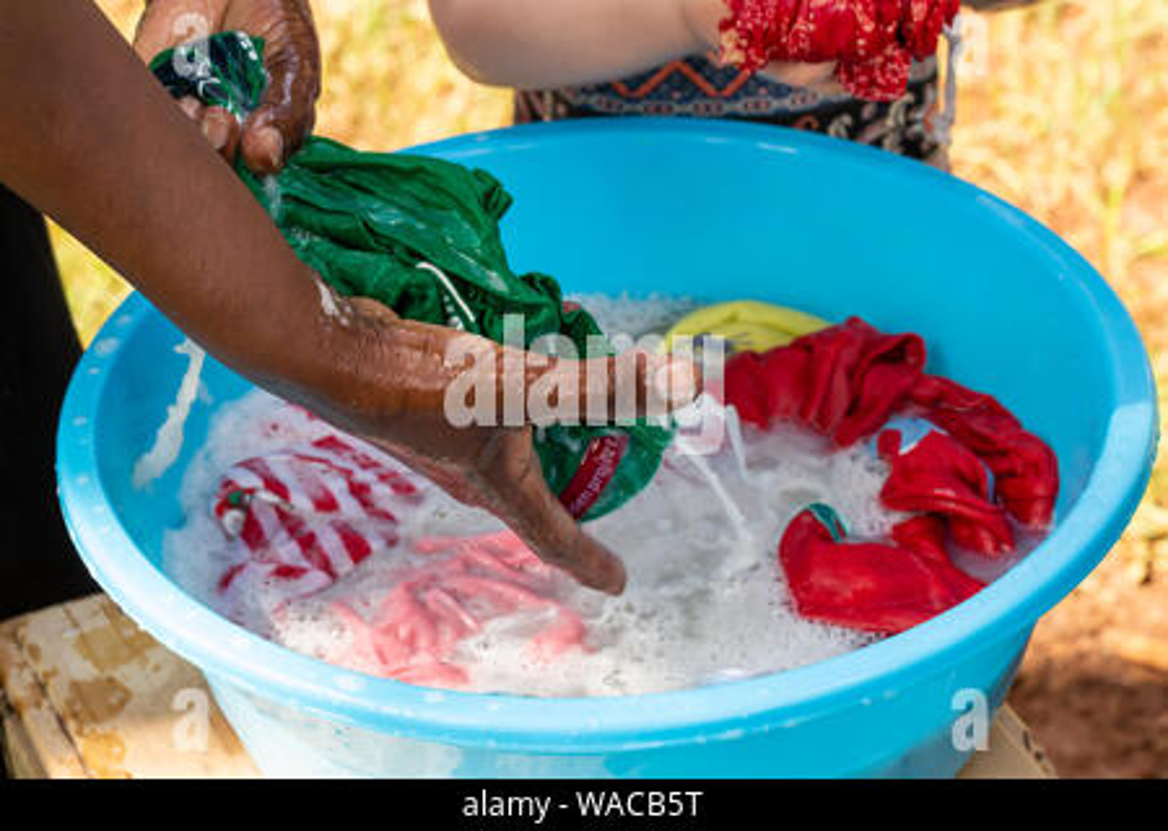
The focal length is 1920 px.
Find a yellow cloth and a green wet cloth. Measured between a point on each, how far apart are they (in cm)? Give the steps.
Yellow cloth: pixel (746, 325), depth: about 115.3 cm
Green wet cloth: pixel (406, 250), depth: about 83.2 cm
Gap in the image plane: about 17.5 cm
Depth gap = 115.3 - 83.2 = 32.1 cm
Distance = sqrt(gap in the image plane^2 + depth gap^2) = sqrt(17.5^2 + 32.1^2) = 36.6 cm
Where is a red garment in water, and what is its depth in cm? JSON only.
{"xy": [917, 479], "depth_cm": 102.6}
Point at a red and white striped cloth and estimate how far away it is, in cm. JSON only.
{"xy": [310, 512], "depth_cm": 102.3}
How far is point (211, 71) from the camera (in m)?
0.81
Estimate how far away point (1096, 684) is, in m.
1.24
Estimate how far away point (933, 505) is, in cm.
101.6
